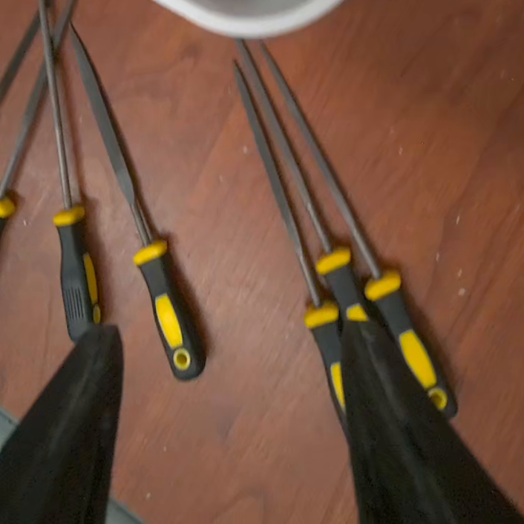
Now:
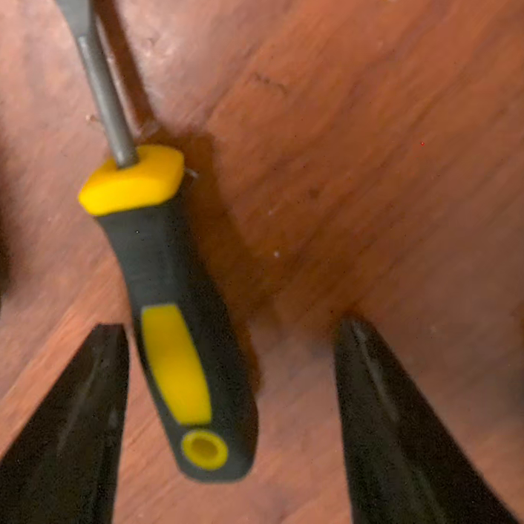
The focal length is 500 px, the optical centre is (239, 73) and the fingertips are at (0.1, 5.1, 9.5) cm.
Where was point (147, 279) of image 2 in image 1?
[156, 285]
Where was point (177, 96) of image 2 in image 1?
[163, 222]
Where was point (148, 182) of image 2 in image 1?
[154, 249]
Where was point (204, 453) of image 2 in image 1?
[182, 361]
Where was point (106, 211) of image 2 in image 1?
[141, 262]
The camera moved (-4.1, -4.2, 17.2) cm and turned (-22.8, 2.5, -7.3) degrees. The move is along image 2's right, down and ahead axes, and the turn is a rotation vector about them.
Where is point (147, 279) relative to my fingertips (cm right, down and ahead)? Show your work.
Same point in image 1: (156, 285)
Lens distortion: small, but non-square pixels can throw off triangulation
Depth ≈ 8.2 cm
Right of the camera ≈ -1.5 cm
Down from the camera ≈ 3.1 cm
From the fingertips = (right, down, depth) − fingertips = (-1.5, 3.1, 8.2) − (0.1, 5.1, 9.5) = (-1.6, -2.0, -1.3) cm
Between the fingers? no
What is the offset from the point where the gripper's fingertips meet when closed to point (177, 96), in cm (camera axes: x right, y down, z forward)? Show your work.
Same point in image 1: (163, 222)
Lens distortion: small, but non-square pixels can throw off triangulation
Depth ≈ 8.3 cm
Right of the camera = (x − centre x) × depth ÷ focal length = (177 − 239) × 8.3 ÷ 500 = -1.0 cm
Down from the camera = (y − centre y) × depth ÷ focal length = (96 − 73) × 8.3 ÷ 500 = 0.4 cm
From the fingertips = (right, down, depth) − fingertips = (-1.0, 0.4, 8.3) − (0.1, 5.1, 9.5) = (-1.1, -4.7, -1.2) cm
Between the fingers? no
